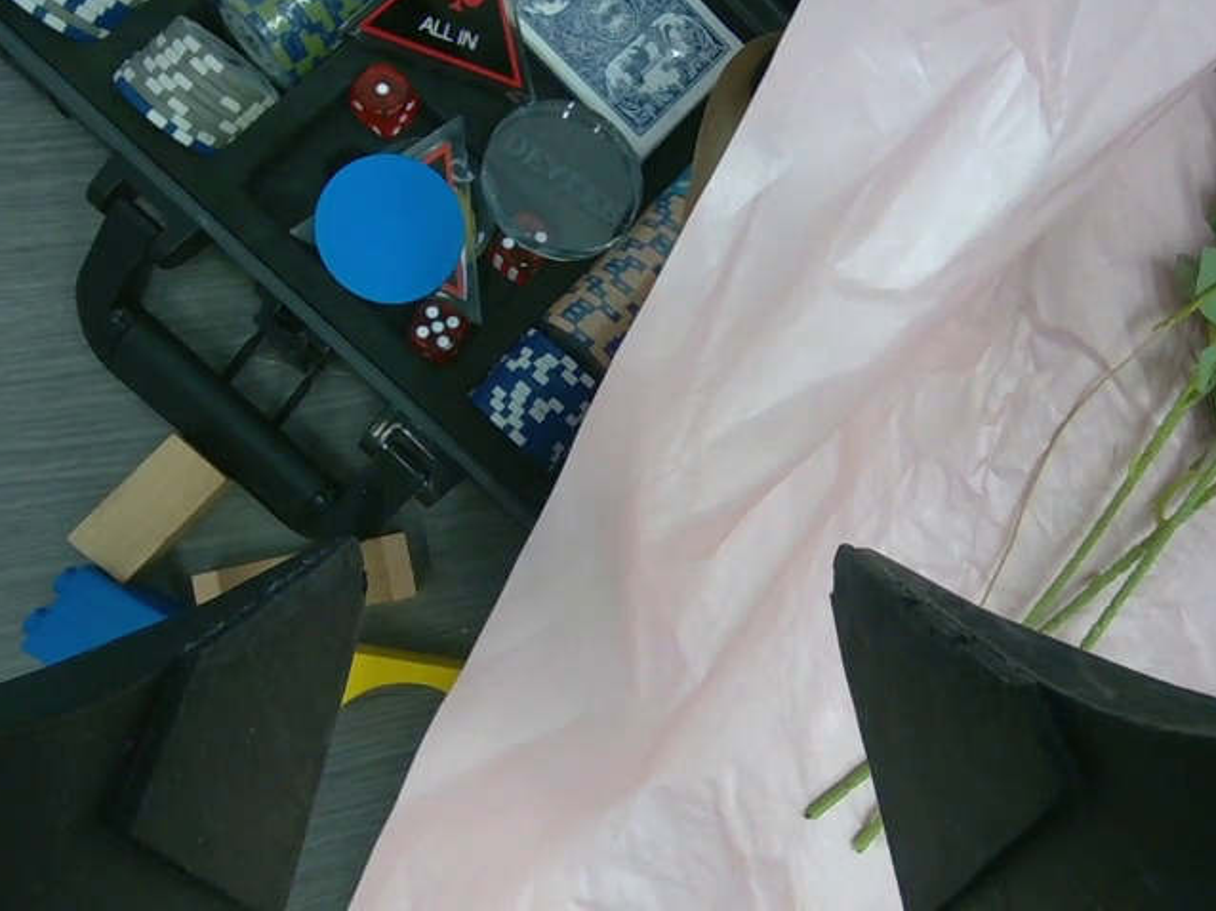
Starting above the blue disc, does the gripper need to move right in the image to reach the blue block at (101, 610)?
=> no
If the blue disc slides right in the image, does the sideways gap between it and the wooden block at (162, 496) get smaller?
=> no
